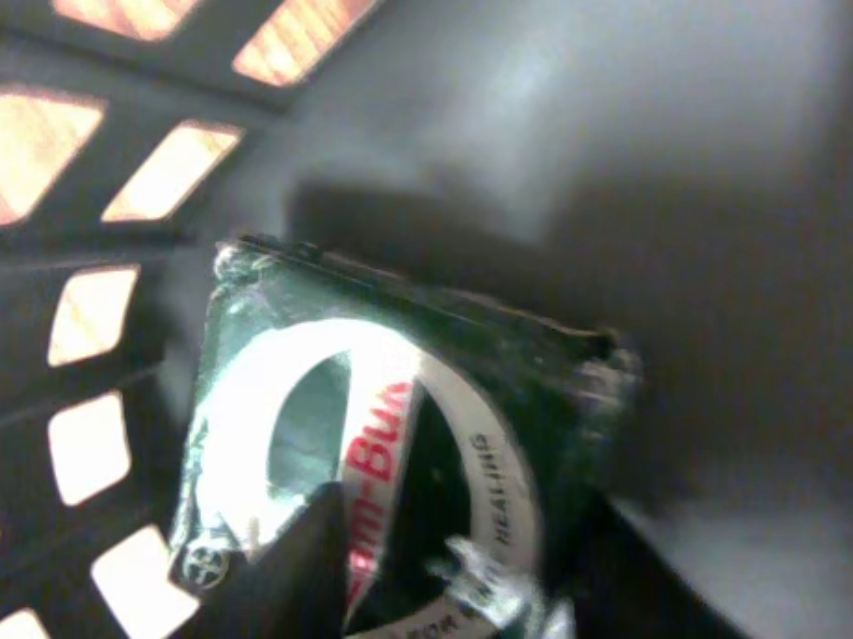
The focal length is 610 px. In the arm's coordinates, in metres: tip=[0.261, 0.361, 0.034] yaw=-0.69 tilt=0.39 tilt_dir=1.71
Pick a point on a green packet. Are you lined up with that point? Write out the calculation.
Green packet: pixel (391, 387)
Spot straight below the gripper: (440, 519)
Gap right in the image ≈ -0.003 m
Gap up in the image ≈ 0.024 m
Image right, in the arm's axes = (cos(yaw), sin(yaw)) = (cos(-0.69), sin(-0.69)) = (0.771, -0.637)
Image up, in the arm's axes = (-sin(yaw), cos(yaw)) = (0.637, 0.771)
Move = gap right × image right + gap up × image up = -0.003 × (0.771, -0.637) + 0.024 × (0.637, 0.771) = (0.013, 0.020) m
Goal = tip + move = (0.261, 0.361) + (0.013, 0.020) = (0.274, 0.381) m
Length of the move = √(0.013² + 0.020²) = 0.024 m
Lined up (within 0.02 m)? 0.024 ≥ 0.02, so no
